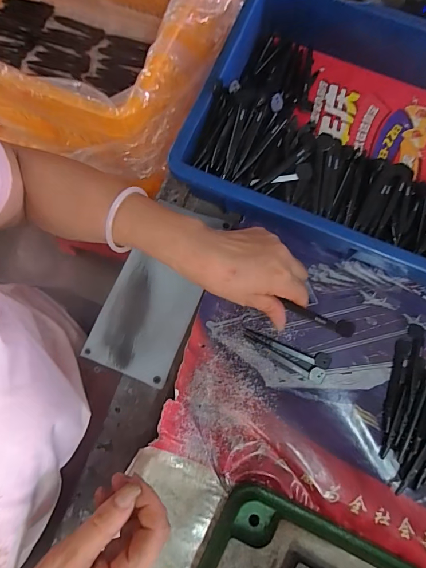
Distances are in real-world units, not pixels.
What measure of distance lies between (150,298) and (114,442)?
0.510 feet

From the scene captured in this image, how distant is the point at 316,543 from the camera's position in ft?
1.024

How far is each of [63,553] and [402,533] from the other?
0.315 meters

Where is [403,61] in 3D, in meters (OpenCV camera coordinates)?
(0.246, -0.283, 0.435)

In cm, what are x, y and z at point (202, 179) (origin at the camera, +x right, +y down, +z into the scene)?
(-0.7, -10.5, 35.8)

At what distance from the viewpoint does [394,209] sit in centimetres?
38.4

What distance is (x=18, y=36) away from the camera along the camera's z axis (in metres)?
0.663

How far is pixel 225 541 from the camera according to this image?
32.2 cm

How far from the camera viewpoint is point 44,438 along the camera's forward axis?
261mm

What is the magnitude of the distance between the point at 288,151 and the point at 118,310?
0.256 m

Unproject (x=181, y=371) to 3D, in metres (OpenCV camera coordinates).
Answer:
(-0.029, 0.089, 0.361)

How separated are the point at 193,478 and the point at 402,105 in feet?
1.692

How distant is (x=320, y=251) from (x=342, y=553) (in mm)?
303

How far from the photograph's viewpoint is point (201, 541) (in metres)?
0.349

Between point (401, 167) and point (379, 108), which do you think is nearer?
point (401, 167)

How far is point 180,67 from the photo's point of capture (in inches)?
15.65

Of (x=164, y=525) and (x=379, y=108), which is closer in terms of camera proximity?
(x=164, y=525)

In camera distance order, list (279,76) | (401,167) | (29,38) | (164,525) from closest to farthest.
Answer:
(164,525), (401,167), (279,76), (29,38)

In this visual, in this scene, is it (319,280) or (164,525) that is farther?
(319,280)

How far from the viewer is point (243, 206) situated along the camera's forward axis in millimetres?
422

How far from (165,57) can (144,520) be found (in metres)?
0.418

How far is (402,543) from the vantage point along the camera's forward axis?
34.2 cm

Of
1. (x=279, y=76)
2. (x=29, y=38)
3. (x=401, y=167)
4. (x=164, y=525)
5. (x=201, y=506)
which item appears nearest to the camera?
(x=164, y=525)
